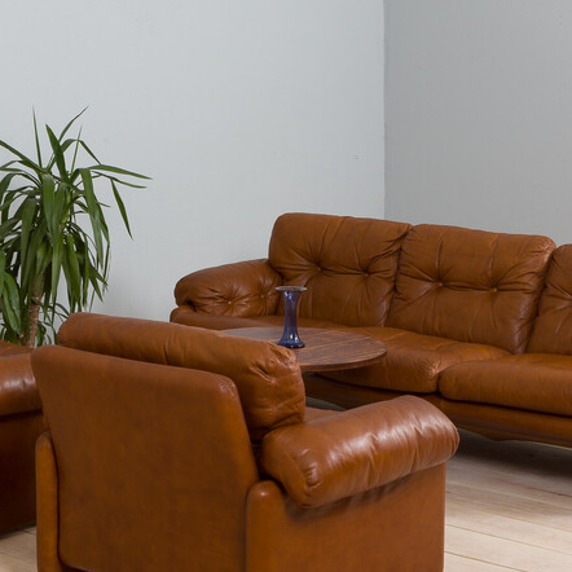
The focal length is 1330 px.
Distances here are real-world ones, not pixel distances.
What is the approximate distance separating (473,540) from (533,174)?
3.74 metres

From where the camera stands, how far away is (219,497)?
11.3 ft

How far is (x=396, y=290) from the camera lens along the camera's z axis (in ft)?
19.7

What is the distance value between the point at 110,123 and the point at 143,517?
342 centimetres

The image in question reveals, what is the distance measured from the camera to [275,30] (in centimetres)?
756

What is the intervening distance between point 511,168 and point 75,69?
2.72 m

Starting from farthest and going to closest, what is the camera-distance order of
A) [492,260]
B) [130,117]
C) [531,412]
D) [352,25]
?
[352,25] → [130,117] → [492,260] → [531,412]

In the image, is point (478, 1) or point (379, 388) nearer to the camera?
point (379, 388)

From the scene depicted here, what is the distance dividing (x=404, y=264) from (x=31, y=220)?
168cm

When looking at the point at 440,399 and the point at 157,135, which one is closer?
the point at 440,399

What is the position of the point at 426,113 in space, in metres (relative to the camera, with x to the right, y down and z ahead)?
(0.86, -1.06, 8.18)

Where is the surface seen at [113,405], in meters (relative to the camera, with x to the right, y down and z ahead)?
(-0.47, 0.32, 3.57)

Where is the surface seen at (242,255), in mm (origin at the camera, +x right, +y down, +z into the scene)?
(-247, -173, 7557)

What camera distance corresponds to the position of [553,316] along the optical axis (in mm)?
5462

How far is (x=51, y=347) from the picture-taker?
3.74 meters

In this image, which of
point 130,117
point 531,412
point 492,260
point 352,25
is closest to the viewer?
point 531,412

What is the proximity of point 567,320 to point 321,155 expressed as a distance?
9.45ft

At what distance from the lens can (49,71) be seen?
6.39 meters

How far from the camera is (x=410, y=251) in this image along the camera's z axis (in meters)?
5.97

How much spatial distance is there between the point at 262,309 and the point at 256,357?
289 centimetres

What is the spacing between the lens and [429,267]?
19.3ft

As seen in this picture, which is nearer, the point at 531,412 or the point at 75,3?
the point at 531,412

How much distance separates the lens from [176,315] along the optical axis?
19.7ft
